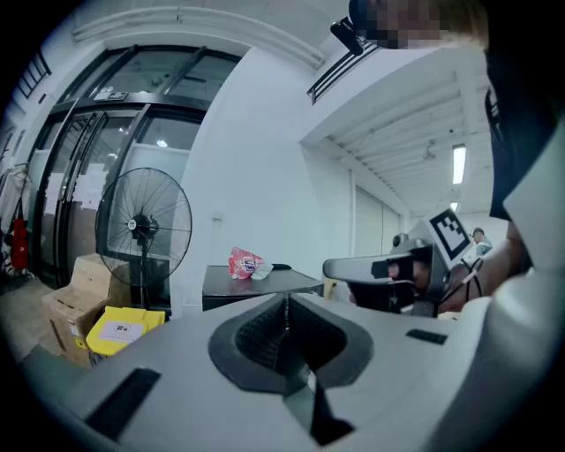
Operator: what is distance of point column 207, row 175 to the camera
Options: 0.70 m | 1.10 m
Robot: 1.10 m
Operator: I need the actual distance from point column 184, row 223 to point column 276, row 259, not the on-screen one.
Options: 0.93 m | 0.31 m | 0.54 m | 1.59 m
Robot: 0.93 m
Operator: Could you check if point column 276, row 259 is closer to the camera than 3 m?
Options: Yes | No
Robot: Yes
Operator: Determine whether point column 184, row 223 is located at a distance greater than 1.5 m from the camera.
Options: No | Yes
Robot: No
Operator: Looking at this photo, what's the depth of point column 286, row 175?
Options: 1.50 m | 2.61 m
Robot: 1.50 m
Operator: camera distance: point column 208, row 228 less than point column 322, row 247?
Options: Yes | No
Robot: Yes
